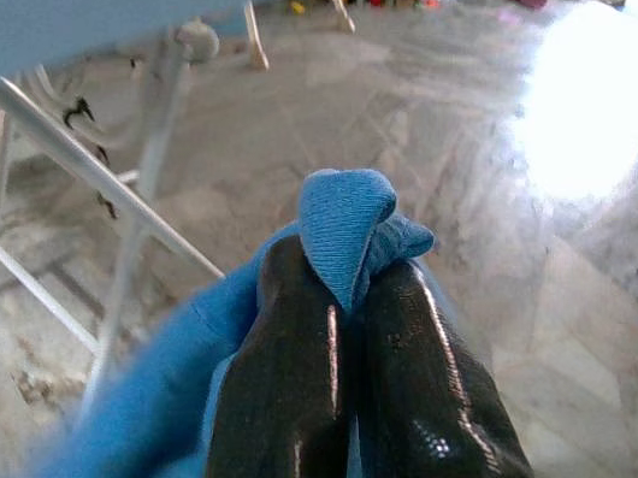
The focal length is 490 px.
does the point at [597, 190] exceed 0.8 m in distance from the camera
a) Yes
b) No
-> a
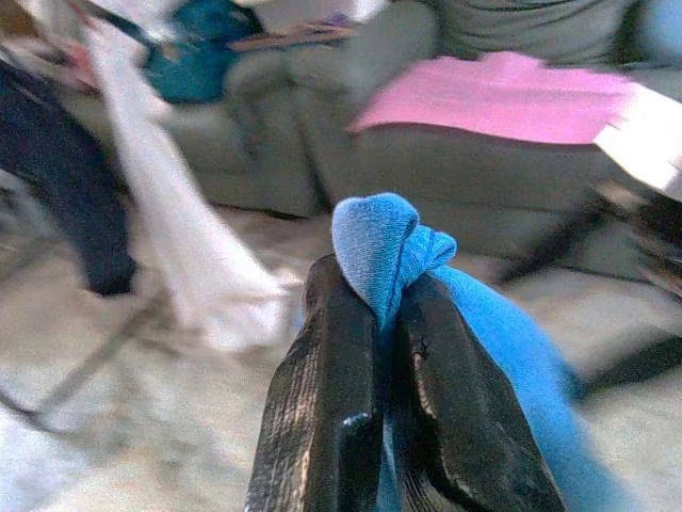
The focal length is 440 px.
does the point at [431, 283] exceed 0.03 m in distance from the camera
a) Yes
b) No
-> a
